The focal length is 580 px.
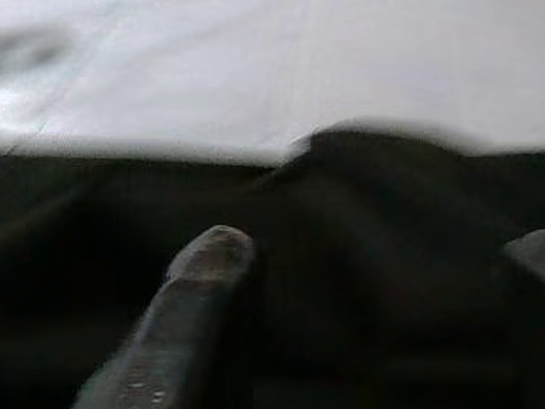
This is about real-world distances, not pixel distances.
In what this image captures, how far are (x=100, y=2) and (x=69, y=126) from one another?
0.432 feet

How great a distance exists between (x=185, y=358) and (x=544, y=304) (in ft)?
0.162

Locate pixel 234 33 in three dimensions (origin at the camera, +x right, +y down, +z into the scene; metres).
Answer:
(-0.025, -0.116, 0.403)

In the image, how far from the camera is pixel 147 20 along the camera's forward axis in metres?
0.392

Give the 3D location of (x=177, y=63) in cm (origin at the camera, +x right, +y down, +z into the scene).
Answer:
(-5.7, -8.5, 36.3)

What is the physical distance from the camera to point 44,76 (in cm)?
32.9

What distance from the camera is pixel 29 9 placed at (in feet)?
1.221

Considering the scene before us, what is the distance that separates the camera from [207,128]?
32.4cm

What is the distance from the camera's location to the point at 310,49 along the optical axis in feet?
1.345

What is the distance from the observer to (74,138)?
297 millimetres

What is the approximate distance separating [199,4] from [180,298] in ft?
1.252

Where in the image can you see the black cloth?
(359, 366)

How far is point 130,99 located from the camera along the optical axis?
32.9cm

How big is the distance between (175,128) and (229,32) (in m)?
0.116

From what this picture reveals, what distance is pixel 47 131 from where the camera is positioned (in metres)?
0.297
